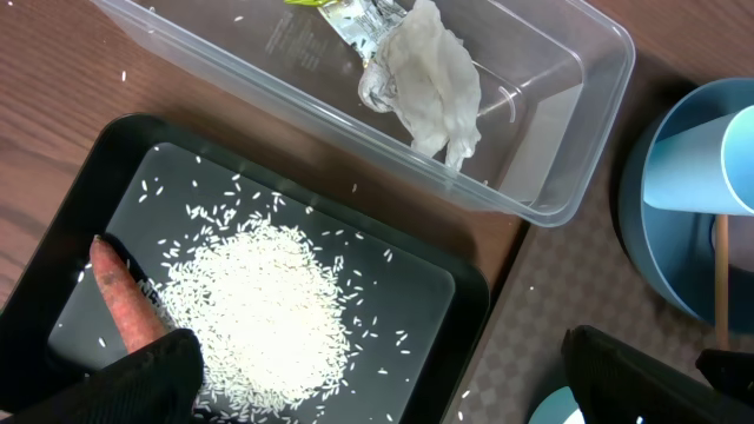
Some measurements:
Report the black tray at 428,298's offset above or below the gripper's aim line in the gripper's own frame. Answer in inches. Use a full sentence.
The gripper's vertical error to the black tray at 428,298, expressed in its own frame, is 4.7 in down.
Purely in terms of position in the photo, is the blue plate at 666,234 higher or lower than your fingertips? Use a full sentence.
In the photo, the blue plate at 666,234 appears higher than the fingertips.
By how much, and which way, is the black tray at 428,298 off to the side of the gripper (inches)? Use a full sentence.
Centering the tool tip on the black tray at 428,298 calls for a sideways translation of 1.5 in to the right.
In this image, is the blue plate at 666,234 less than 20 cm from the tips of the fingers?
No
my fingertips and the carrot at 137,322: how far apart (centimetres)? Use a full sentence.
The carrot at 137,322 lies roughly 21.5 cm from the fingertips.
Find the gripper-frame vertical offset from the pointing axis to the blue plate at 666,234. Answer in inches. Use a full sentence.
The TCP, moving up or down in the gripper frame to center on the blue plate at 666,234, needs to go 3.6 in down.
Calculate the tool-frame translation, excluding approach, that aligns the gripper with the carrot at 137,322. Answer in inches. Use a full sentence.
In the gripper's own frame, pointing the fingers straight at the carrot at 137,322 calls for a shift of 6.1 in to the left and 3.8 in down.
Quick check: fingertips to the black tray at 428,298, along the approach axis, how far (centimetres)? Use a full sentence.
In the gripper's forward direction, the gap from the tips to the black tray at 428,298 measures 16.7 cm.
